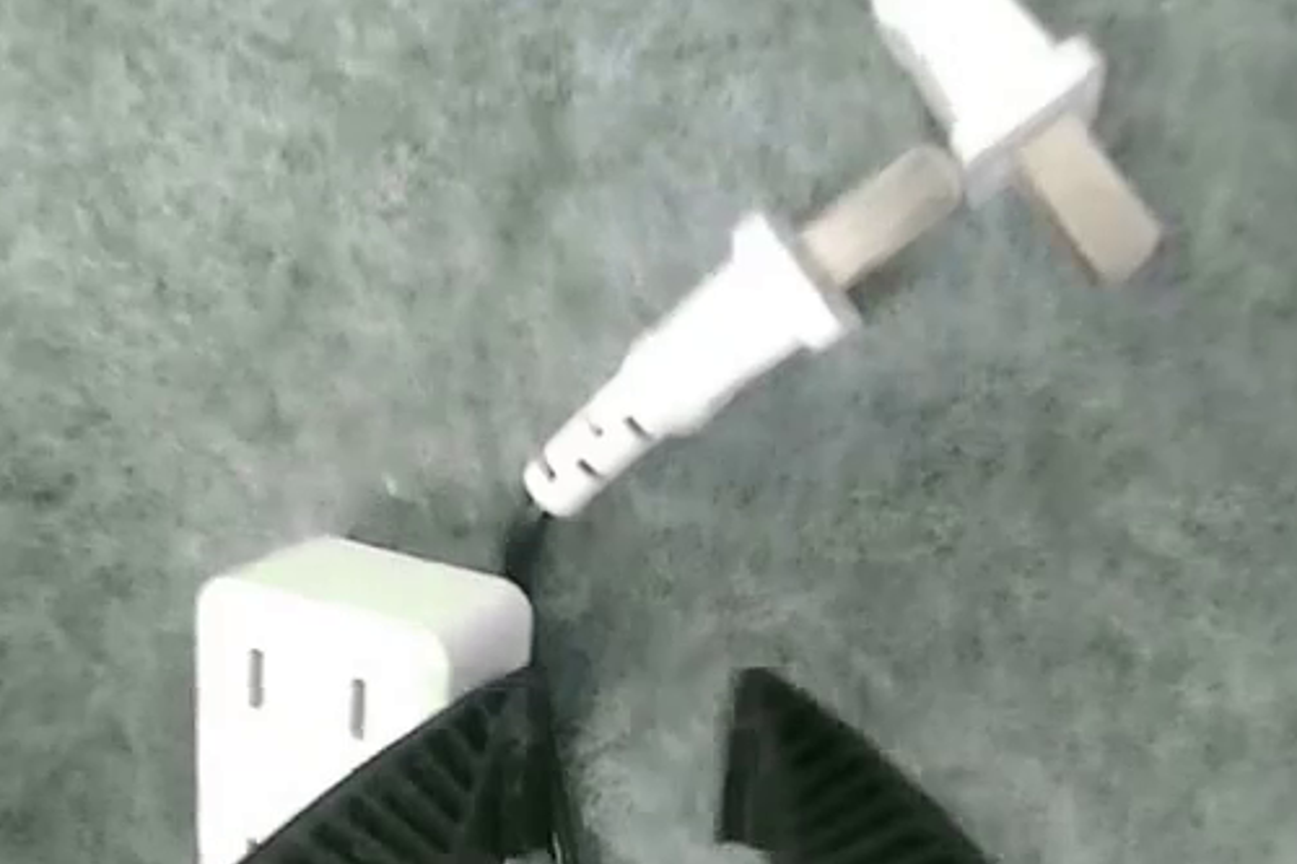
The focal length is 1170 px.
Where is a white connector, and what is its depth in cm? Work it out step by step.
Location: (776, 302)
Edge pixels: (559, 514), (924, 149)
Apparent size = sqrt((924 - 559)^2 + (514 - 149)^2) = 516 px
Physical size ≈ 5.3 cm
Depth = focal length * physical size / apparent size = 1170 * 5.3 / 516 = 12.0 cm
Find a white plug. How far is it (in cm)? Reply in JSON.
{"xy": [333, 644], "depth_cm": 12.4}
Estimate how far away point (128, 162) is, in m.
0.134
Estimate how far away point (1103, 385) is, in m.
0.127
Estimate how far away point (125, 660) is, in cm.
14.2
